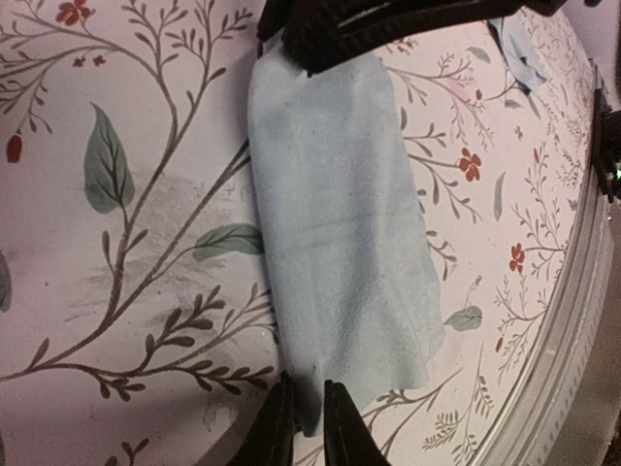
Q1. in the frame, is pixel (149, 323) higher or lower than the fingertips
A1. higher

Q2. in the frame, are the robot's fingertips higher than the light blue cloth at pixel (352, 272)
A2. no

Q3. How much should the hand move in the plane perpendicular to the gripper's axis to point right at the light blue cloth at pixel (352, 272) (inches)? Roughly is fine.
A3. right 1 inch / up 1 inch

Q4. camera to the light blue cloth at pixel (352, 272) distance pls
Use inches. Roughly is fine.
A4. 4 inches

